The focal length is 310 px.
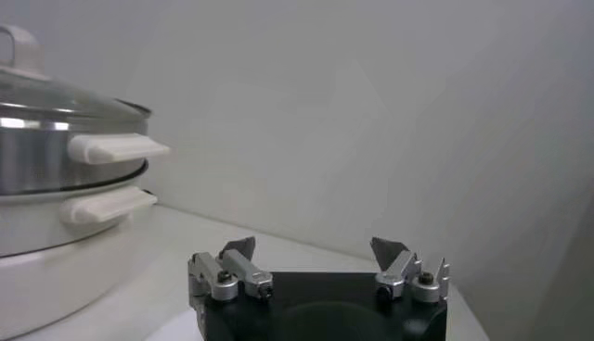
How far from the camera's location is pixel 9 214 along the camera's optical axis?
24.5cm

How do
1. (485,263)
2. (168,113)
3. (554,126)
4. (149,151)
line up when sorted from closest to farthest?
(149,151) < (554,126) < (485,263) < (168,113)

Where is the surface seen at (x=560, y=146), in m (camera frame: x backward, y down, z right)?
(-0.510, -0.046, 0.434)

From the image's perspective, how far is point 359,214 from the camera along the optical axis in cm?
59.5

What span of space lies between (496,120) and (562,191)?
169 millimetres

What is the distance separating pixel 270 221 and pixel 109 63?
1.550 feet

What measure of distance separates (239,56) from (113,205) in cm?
39.5

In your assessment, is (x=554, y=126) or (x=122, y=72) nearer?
(x=554, y=126)

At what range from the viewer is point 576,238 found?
1.761 ft

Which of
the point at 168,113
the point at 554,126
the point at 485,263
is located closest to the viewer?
the point at 554,126

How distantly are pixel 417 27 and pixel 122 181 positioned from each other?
49.5 cm

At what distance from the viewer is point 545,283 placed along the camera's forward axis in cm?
56.1

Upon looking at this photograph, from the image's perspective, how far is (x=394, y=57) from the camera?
0.526 meters

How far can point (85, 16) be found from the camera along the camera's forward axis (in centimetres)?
63.0

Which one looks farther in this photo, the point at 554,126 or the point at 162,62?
the point at 162,62

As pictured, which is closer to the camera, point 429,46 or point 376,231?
point 429,46

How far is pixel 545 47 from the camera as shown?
0.484 m

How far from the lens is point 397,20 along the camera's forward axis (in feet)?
1.687

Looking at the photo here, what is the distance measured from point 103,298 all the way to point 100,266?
2.21 inches

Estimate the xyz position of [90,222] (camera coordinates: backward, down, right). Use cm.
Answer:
(-27.6, 4.4, -19.0)

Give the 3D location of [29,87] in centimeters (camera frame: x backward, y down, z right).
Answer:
(-26.5, -7.5, -23.6)

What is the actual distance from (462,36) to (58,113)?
0.555 m

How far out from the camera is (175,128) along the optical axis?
0.626 meters
